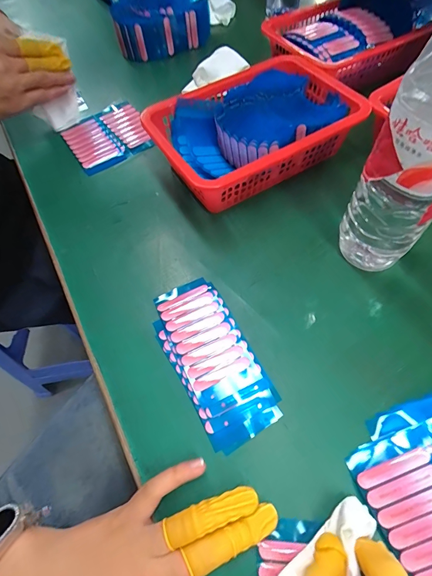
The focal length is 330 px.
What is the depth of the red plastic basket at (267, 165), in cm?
38.2
